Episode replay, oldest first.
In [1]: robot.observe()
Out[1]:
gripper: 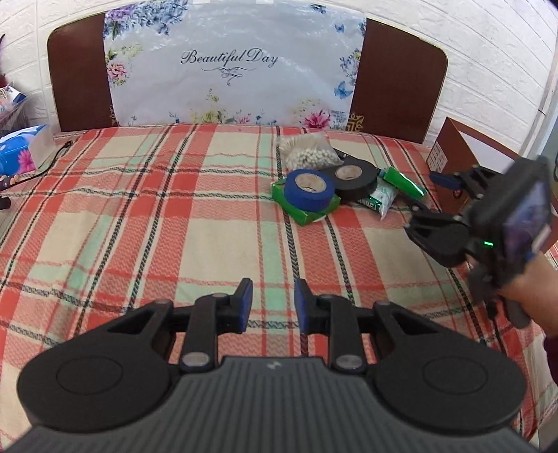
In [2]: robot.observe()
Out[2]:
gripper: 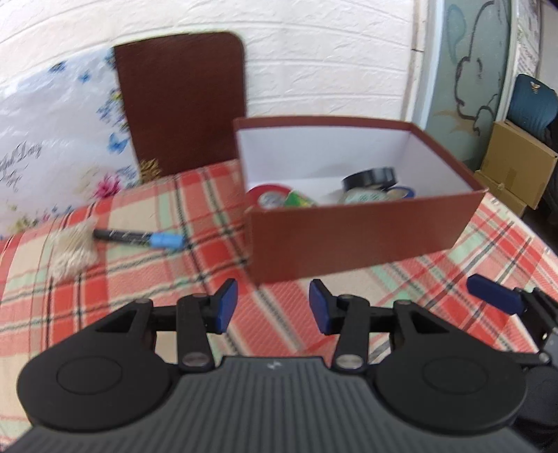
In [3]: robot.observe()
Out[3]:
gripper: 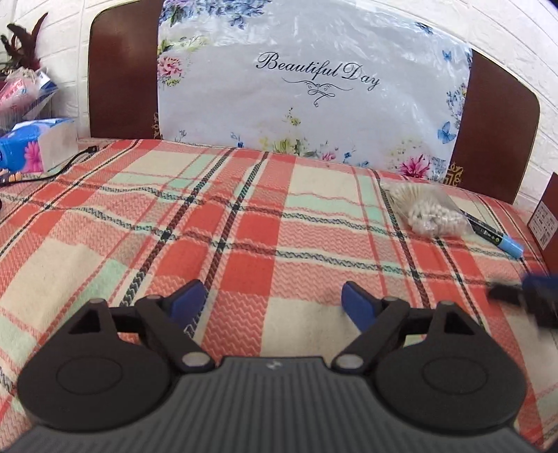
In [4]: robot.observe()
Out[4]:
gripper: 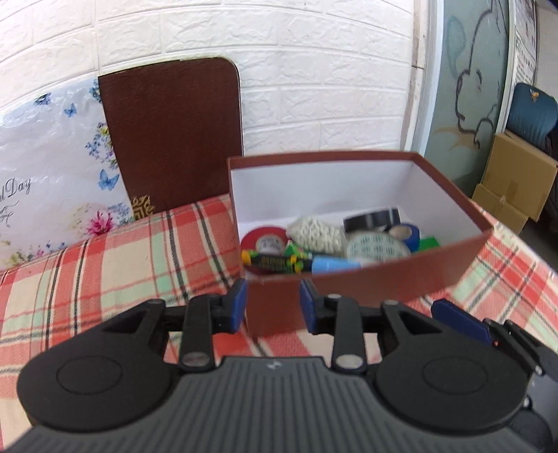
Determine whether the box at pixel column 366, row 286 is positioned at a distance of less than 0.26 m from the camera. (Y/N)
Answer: Y
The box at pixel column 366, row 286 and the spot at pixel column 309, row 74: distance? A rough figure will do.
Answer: Roughly 0.40 m
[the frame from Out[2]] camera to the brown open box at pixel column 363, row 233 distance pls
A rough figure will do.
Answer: Roughly 0.22 m
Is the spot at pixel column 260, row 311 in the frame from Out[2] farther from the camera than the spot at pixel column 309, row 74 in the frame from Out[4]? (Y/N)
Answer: N
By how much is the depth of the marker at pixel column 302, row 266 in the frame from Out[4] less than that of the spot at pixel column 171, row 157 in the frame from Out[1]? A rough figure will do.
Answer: 0.09 m
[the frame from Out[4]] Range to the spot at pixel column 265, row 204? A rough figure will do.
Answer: Roughly 0.35 m
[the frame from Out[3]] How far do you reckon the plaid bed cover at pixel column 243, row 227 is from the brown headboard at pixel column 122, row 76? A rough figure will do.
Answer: Roughly 0.35 m
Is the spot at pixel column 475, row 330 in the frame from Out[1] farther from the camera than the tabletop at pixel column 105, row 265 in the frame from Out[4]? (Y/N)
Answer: N
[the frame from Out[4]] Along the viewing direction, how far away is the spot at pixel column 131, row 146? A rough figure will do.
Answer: Roughly 0.33 m
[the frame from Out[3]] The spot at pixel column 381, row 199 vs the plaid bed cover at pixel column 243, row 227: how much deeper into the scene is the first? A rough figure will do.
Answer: Roughly 0.06 m
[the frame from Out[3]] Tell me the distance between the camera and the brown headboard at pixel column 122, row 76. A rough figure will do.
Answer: Roughly 0.32 m
